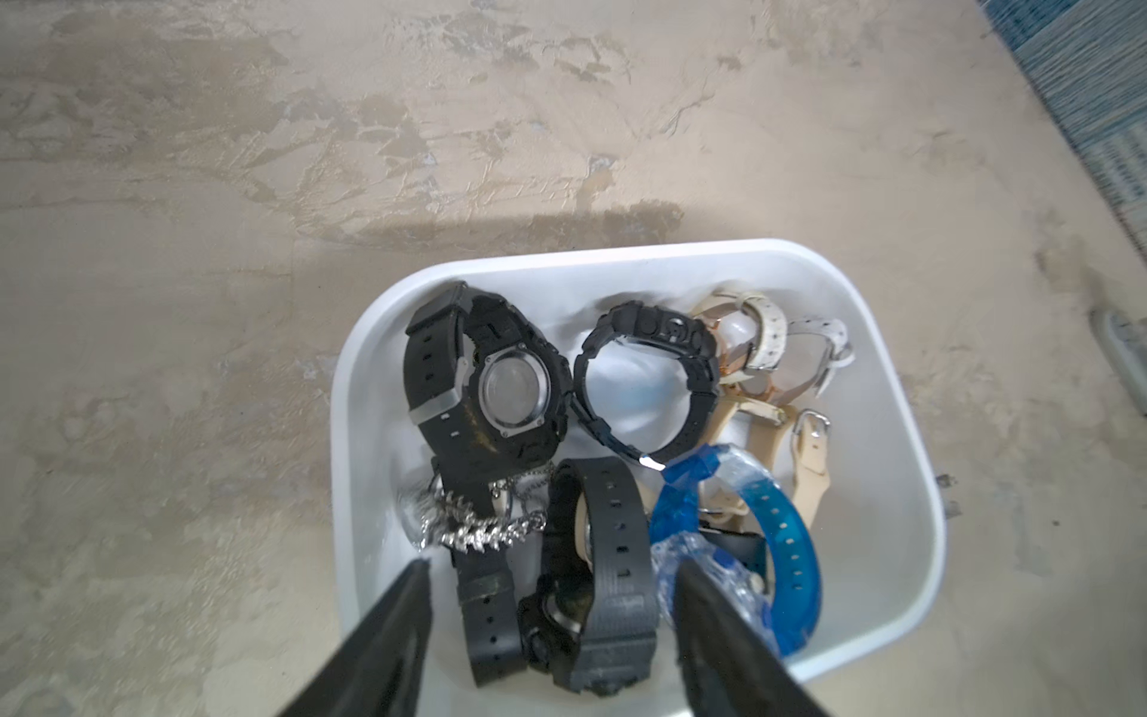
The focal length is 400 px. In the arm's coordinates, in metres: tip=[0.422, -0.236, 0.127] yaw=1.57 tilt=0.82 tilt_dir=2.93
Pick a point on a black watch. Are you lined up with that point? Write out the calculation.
Black watch: pixel (621, 596)
Going straight down, the gripper lands at: (519, 543)
Gap right in the image ≈ 0.030 m
Gap up in the image ≈ -0.013 m
Image right, in the arm's axes = (cos(yaw), sin(yaw)) = (cos(1.57), sin(1.57)) = (0.001, 1.000)
Image up, in the arm's axes = (-sin(yaw), cos(yaw)) = (-1.000, 0.001)
Move = gap right × image right + gap up × image up = 0.030 × (0.001, 1.000) + (-0.013) × (-1.000, 0.001) = (0.013, 0.030) m
Goal = tip + move = (0.422, -0.236) + (0.013, 0.030) = (0.435, -0.206) m
Distance to move = √(0.013² + 0.030²) = 0.033 m
Lined up (within 0.02 m)? 0.033 ≥ 0.02, so no
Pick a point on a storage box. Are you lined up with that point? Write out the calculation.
Storage box: pixel (875, 384)
Going straight down, the gripper lands at: (519, 543)
Gap right in the image ≈ 0.175 m
Gap up in the image ≈ 0.064 m
Image right, in the arm's axes = (cos(yaw), sin(yaw)) = (cos(1.57), sin(1.57)) = (0.001, 1.000)
Image up, in the arm's axes = (-sin(yaw), cos(yaw)) = (-1.000, 0.001)
Move = gap right × image right + gap up × image up = 0.175 × (0.001, 1.000) + 0.064 × (-1.000, 0.001) = (-0.064, 0.175) m
Goal = tip + move = (0.422, -0.236) + (-0.064, 0.175) = (0.358, -0.061) m
Distance to move = √((-0.064)² + 0.175²) = 0.186 m
Lined up (within 0.02 m)? 0.186 ≥ 0.02, so no
